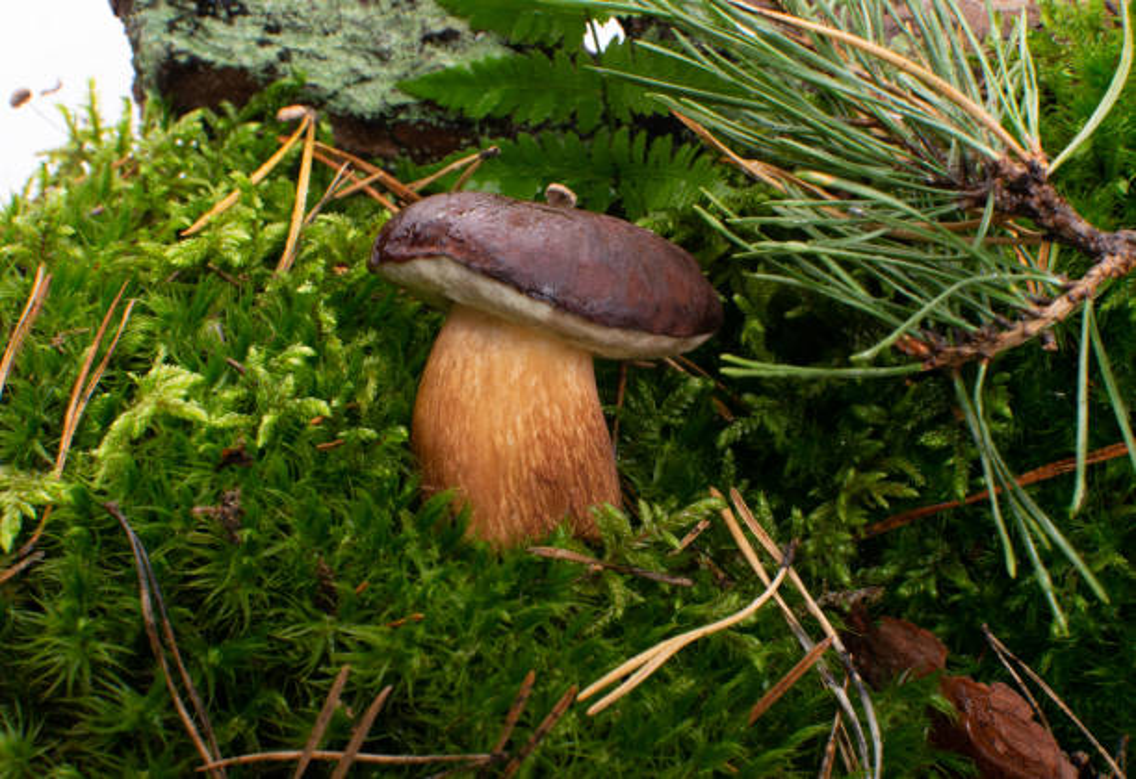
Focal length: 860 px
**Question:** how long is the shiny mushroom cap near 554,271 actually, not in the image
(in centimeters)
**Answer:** close to 6.3 centimetres

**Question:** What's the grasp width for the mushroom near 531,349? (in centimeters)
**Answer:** Probably around 6.8 centimetres.

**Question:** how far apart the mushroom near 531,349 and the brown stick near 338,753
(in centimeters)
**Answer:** 8.2 centimetres

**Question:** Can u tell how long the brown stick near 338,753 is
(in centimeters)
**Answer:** Roughly 4.5 centimetres at its longest.

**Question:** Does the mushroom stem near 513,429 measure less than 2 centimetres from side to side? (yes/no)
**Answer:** no

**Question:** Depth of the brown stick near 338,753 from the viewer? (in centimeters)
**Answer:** 13.2 centimetres, roughly.

